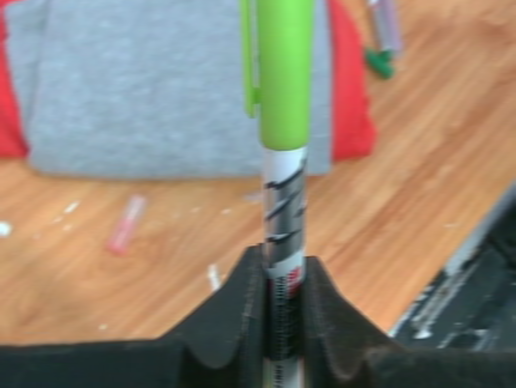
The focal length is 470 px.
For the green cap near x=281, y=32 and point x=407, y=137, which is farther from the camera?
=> point x=407, y=137
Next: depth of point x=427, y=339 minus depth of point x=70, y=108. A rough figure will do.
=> ~6 cm
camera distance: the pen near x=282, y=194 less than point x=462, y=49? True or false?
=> true
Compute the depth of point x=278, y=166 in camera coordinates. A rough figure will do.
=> ~10 cm
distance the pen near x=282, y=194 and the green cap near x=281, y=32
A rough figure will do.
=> ~3 cm
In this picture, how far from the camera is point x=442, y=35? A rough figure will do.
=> ~44 cm
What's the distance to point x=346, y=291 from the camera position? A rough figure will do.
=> ~34 cm
